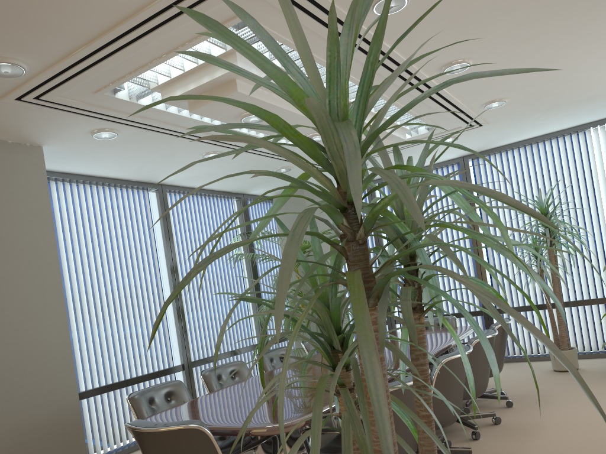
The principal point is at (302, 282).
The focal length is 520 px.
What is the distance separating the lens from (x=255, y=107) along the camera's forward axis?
848 mm

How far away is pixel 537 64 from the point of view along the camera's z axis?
4.37m

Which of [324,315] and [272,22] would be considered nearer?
[324,315]

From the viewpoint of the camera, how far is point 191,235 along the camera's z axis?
6.98 metres

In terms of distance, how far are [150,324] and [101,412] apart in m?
1.16

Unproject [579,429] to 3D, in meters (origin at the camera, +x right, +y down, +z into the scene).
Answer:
(2.25, 1.20, 4.25)

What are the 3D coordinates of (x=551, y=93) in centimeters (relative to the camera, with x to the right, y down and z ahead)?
(249, -190, 524)

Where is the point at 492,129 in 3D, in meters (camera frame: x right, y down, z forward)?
(2.29, -1.85, 6.31)

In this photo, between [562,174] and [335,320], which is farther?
[562,174]

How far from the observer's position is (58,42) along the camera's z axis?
2931mm

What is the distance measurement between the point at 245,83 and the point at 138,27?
0.89 m

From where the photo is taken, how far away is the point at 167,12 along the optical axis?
2.77m

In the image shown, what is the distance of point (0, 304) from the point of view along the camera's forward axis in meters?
4.07

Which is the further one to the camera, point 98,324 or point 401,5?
point 98,324

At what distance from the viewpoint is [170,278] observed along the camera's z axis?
646 cm

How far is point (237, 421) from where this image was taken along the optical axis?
3.10m

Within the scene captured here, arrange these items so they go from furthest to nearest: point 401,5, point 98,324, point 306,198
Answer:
1. point 98,324
2. point 401,5
3. point 306,198

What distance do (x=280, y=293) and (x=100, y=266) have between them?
553 centimetres

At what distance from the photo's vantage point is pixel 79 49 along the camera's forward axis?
304 centimetres

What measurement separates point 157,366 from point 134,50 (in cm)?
404

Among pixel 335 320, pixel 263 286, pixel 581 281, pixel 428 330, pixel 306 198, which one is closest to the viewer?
pixel 306 198

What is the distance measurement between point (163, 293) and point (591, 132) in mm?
5915

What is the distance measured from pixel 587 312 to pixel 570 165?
6.47 feet
